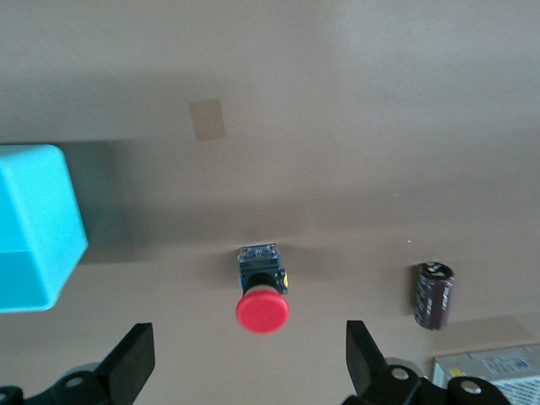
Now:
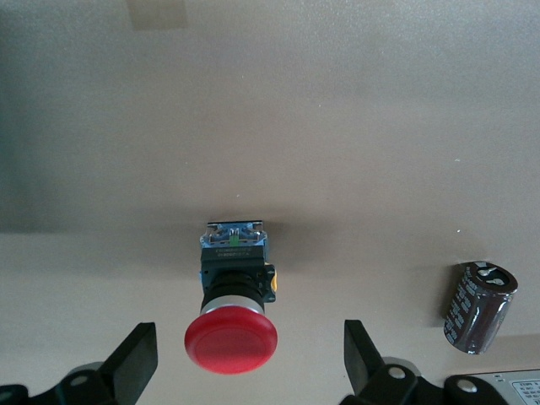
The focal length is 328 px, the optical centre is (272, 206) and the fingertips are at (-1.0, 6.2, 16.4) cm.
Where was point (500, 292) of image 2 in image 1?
[442, 280]
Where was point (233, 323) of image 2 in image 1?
[262, 298]
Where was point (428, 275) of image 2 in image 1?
[395, 275]
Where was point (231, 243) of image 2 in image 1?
[257, 258]
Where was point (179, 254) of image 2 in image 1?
[222, 270]
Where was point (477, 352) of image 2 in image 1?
[439, 328]
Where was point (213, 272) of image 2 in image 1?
[247, 276]
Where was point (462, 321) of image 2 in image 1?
[423, 306]
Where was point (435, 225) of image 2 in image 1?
[392, 239]
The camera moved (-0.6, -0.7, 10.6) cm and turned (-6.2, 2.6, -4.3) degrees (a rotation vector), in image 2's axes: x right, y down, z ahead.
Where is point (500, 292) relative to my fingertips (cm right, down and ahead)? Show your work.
In image 1: (442, 280)
Lens distortion: small
With the camera's turn undone = (442, 280) rotated by (6.2, -2.6, 4.3) degrees = (416, 254)
Disparity in x = 416 - 500 = -84 px
Pixels from centre = 416 - 272 = 144 px
Depth = (focal length × move right - pixels from centre × move ahead) / disparity = (328 × (-0.6) - 144 × 10.6) / (-84) = (-196.8 - 1526.4) / (-84) = -1723.2 / (-84) = 20.5 cm
Right of the camera ≈ 14.4 cm
Down from the camera ≈ 5.5 cm
From the fingertips = (right, down, depth) - fingertips = (14.4, 5.5, 20.5) - (-1.0, 6.2, 16.4) = (15.4, -0.7, 4.1) cm
Between the fingers? no
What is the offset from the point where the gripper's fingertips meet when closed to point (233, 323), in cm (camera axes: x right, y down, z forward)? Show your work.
In image 1: (262, 298)
Lens distortion: small
With the camera's turn undone = (262, 298) rotated by (6.2, -2.6, 4.3) degrees = (242, 259)
Disparity in y = 259 - 323 = -64 px
Pixels from centre = 259 - 206 = 53 px
Depth = (focal length × move down - pixels from centre × move ahead) / disparity = (328 × (-0.7) - 53 × 10.6) / (-64) = (-229.6 - 561.8) / (-64) = -791.4 / (-64) = 12.4 cm
Right of the camera = (x - centre x) × depth / focal length = (233 - 272) × 12.4 / 328 = -1.5 cm
Down from the camera = (y - centre y) × depth / focal length = (323 - 206) × 12.4 / 328 = 4.4 cm
From the fingertips = (right, down, depth) - fingertips = (-1.5, 4.4, 12.4) - (-1.0, 6.2, 16.4) = (-0.5, -1.8, -4.0) cm
Between the fingers? no
